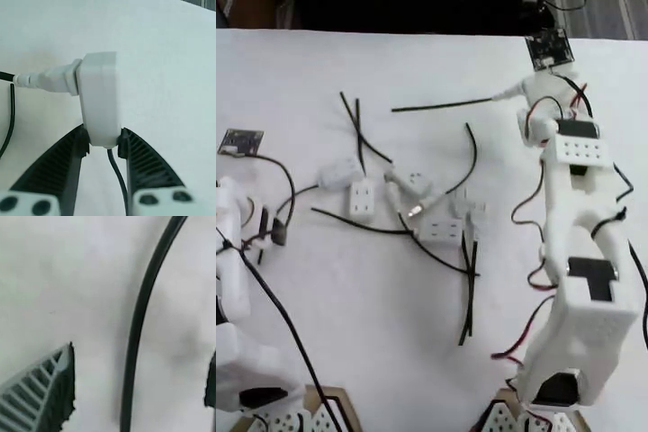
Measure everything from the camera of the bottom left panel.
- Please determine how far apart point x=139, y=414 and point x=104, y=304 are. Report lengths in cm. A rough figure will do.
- approximately 4 cm
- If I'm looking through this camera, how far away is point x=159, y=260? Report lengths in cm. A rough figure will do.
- approximately 12 cm
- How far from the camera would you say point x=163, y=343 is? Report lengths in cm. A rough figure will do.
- approximately 13 cm
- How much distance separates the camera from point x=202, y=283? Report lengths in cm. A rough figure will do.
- approximately 12 cm
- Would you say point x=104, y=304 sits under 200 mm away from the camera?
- yes
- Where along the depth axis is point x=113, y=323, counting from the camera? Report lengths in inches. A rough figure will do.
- approximately 5 in
